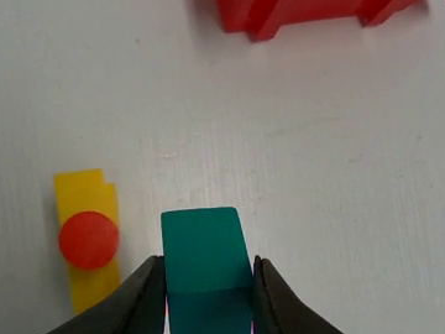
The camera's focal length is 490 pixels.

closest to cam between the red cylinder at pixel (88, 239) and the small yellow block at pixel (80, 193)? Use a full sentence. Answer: Of the red cylinder at pixel (88, 239) and the small yellow block at pixel (80, 193), the shallower in depth is the red cylinder.
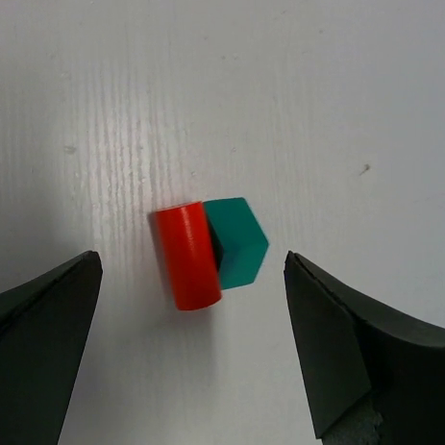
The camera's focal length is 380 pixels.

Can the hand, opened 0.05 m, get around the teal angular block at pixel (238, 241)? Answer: Yes.
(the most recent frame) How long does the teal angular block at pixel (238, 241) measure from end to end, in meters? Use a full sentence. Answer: In the real world, the longest dimension of the teal angular block at pixel (238, 241) is about 0.047 m.
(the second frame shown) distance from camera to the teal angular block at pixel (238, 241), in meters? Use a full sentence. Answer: The scene depth at the teal angular block at pixel (238, 241) is 0.185 m.
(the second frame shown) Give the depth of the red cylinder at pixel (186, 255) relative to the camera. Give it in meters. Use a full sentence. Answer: The depth of the red cylinder at pixel (186, 255) is 0.176 m.
